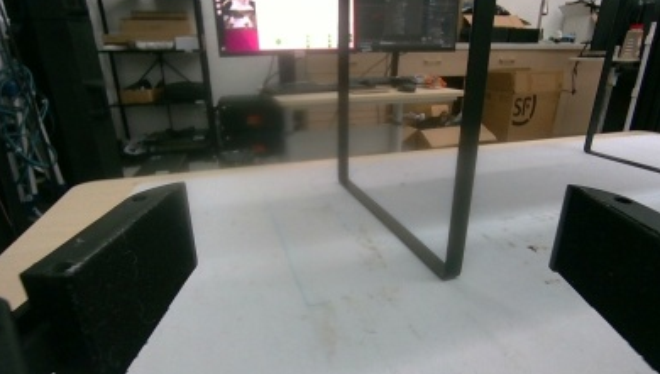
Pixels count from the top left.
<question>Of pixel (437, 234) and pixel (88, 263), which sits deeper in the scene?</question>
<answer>Pixel (437, 234).</answer>
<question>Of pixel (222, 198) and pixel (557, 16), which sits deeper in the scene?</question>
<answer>Pixel (557, 16).</answer>
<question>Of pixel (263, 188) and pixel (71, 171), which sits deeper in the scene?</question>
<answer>Pixel (71, 171).</answer>
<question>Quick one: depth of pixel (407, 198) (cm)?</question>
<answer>35.6cm.</answer>
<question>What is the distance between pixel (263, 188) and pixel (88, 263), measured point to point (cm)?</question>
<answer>33.3cm.</answer>
